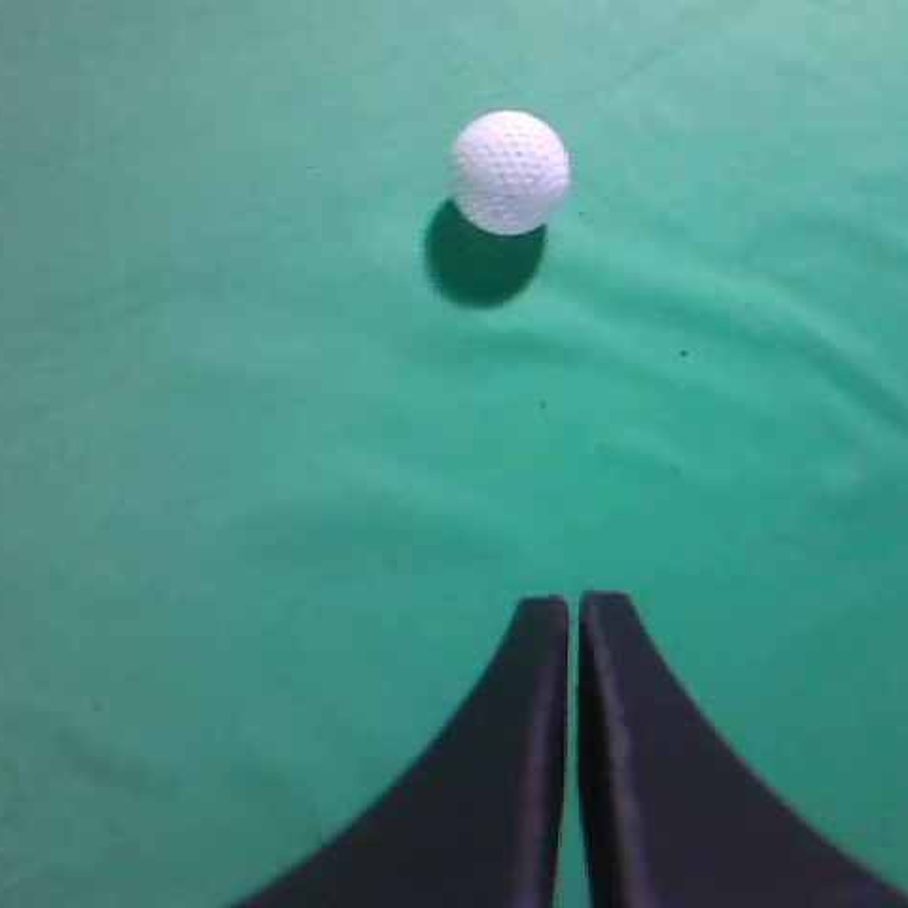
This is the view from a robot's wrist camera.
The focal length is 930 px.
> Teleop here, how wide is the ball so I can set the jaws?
1.4 inches
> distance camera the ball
11.2 inches
